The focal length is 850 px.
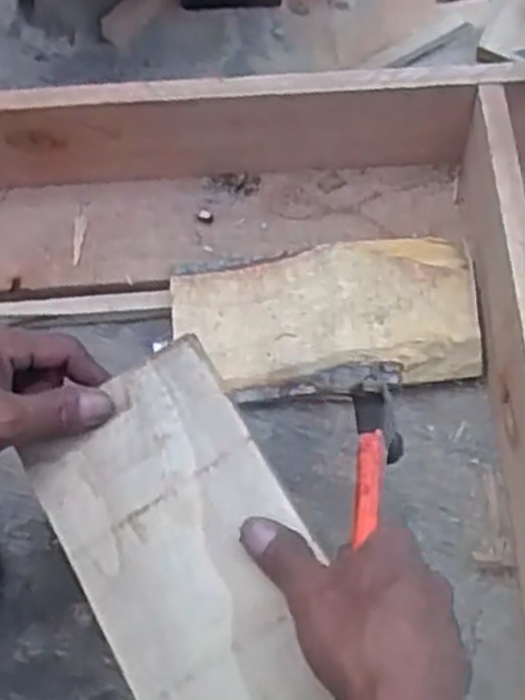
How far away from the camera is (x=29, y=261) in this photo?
2.250ft

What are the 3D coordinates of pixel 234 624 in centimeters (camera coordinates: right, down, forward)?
(-1.3, 14.1, 44.9)

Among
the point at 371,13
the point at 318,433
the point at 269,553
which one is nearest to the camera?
the point at 269,553

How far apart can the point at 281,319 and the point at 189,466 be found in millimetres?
192

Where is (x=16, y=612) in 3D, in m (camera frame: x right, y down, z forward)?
(-0.165, 0.177, 0.605)

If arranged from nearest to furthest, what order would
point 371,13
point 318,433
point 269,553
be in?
1. point 269,553
2. point 318,433
3. point 371,13

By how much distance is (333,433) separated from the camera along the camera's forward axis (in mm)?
634

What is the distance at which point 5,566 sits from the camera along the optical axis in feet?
2.027

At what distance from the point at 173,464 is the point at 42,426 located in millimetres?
73

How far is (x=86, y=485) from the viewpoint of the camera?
1.603ft

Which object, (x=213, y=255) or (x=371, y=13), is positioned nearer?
(x=213, y=255)

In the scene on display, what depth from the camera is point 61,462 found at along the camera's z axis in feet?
1.628

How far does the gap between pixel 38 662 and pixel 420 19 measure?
642 millimetres

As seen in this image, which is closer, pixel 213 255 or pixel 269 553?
pixel 269 553

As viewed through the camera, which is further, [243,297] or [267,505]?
[243,297]

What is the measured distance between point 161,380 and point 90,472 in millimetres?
64

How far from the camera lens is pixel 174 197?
700 millimetres

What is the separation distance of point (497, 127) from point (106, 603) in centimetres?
39.9

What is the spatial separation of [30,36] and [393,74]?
1.243ft

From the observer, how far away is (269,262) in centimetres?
64.8

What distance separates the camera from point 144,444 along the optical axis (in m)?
0.486

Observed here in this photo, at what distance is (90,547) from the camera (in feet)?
1.564

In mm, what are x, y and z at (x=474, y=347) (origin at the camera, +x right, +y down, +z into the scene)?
(158, -2, 619)
